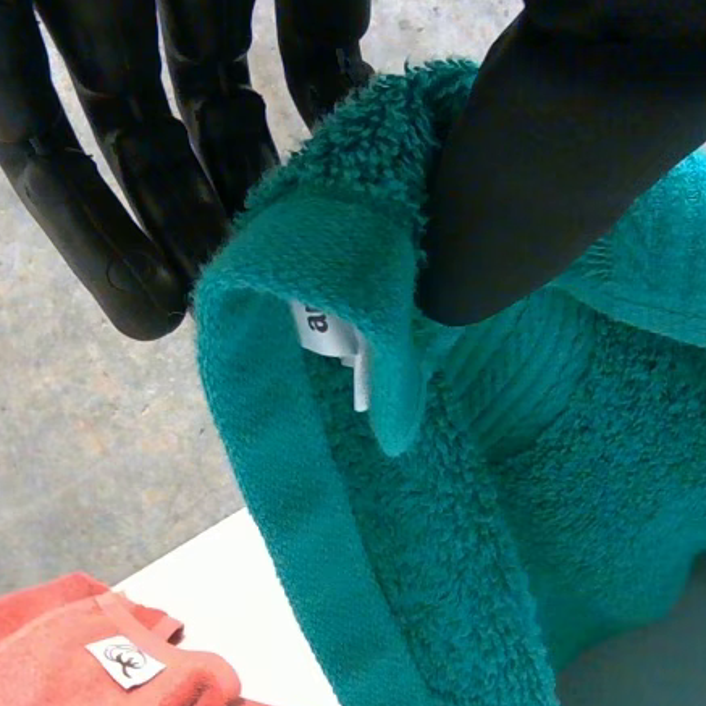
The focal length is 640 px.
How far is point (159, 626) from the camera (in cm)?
49.4
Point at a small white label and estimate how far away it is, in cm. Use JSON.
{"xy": [120, 656], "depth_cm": 43.1}
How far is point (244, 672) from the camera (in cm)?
44.0
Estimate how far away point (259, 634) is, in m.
0.474
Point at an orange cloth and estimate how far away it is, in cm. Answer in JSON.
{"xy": [8, 656], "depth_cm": 41.8}
